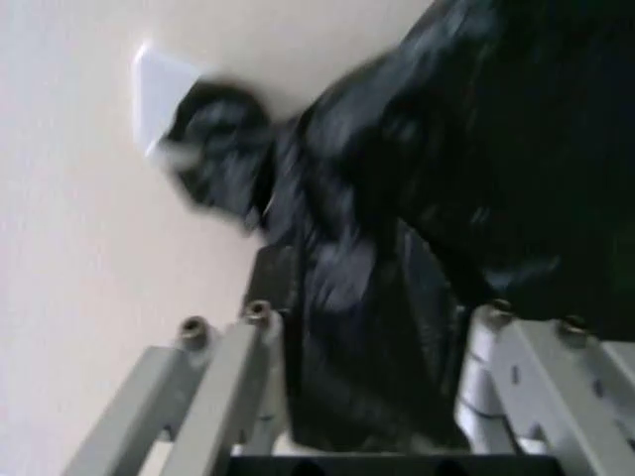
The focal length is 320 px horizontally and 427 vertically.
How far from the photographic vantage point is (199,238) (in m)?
0.22

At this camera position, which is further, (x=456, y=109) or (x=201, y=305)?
(x=201, y=305)

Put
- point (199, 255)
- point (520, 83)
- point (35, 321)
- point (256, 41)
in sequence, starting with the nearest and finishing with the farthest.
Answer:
point (520, 83)
point (256, 41)
point (199, 255)
point (35, 321)

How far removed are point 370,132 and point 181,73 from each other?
11.1 centimetres

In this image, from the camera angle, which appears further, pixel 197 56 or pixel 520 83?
pixel 197 56

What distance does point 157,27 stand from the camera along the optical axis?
0.555ft

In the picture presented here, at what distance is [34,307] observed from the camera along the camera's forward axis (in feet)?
0.91

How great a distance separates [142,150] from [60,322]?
0.17 metres

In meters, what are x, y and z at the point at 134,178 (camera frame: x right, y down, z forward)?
(-0.117, -0.030, 0.209)

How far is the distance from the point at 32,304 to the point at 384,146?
0.31 meters

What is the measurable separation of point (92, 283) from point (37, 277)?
5.0 centimetres

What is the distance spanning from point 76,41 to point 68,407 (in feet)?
0.97

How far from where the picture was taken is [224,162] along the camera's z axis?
0.16 metres

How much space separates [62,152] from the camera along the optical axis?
206 millimetres

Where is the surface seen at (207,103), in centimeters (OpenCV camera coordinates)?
(-5.4, -5.2, 16.2)

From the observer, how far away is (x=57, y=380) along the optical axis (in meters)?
0.32

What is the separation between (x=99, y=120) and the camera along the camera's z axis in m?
0.19

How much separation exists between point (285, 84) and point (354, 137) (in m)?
0.05

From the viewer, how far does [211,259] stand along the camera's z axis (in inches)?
9.13

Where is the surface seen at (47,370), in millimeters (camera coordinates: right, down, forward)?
(-264, 98, 313)

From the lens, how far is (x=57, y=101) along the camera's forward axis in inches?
7.54

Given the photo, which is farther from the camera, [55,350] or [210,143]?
[55,350]

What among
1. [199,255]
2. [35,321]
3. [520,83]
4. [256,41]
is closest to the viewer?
[520,83]
